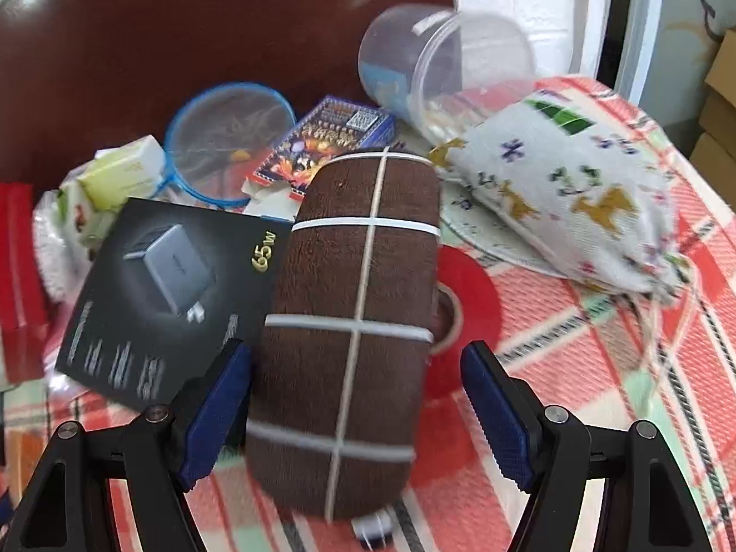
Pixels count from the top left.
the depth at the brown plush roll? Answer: From the lens, the brown plush roll is about 4.1 in away.
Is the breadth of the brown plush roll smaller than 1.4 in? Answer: no
